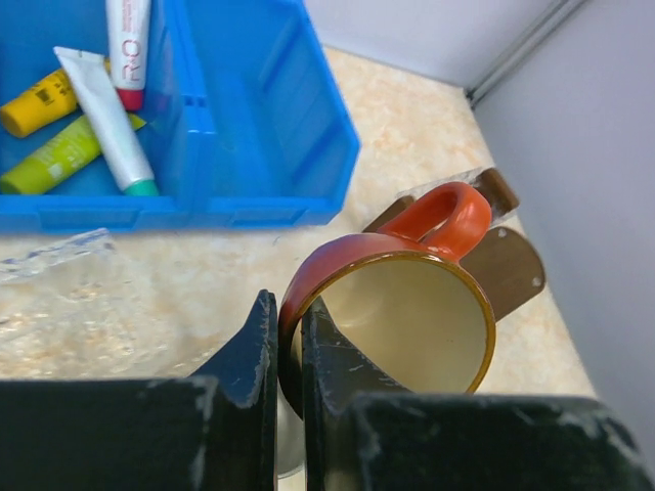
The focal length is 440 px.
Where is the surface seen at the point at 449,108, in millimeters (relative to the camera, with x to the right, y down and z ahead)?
(204, -231, 762)

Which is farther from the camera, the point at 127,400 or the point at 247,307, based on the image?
the point at 247,307

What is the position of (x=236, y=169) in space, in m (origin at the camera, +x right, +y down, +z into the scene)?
(-0.098, -0.082, 0.468)

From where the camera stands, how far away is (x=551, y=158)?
0.749 metres

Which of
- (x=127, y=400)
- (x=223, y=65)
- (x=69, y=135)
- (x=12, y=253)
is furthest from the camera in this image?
(x=223, y=65)

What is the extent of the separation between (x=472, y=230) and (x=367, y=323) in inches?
2.09

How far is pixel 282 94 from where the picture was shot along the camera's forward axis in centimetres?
50.6

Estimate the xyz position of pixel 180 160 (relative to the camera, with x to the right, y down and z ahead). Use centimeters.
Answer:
(-11.6, -6.7, 33.9)

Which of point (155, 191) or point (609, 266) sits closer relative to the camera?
point (155, 191)

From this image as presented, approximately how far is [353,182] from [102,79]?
0.299 m

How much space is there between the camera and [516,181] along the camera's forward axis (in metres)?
0.799

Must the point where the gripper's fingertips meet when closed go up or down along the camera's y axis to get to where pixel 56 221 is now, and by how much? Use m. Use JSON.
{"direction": "up", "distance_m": 0.037}

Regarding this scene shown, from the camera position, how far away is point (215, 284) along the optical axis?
39.7 centimetres

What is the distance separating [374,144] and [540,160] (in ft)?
1.075

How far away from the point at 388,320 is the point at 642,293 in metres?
0.622

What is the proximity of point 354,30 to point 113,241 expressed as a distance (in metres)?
0.524

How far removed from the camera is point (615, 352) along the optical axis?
0.650 m

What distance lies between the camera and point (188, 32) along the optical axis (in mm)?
370

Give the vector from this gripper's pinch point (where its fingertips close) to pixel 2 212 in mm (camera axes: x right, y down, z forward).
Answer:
(-209, -42, 133)

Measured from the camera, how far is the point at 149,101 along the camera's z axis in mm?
418

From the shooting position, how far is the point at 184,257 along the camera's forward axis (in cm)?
39.4

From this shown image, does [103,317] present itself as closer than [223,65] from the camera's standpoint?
Yes

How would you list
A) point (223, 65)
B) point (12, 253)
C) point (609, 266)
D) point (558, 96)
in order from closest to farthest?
point (12, 253) < point (223, 65) < point (609, 266) < point (558, 96)

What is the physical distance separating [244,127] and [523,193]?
0.519m

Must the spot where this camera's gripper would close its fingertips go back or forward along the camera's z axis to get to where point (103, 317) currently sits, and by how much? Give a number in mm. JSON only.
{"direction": "forward", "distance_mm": 185}

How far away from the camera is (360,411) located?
33mm

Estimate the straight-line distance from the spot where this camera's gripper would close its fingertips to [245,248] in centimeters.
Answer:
29.1
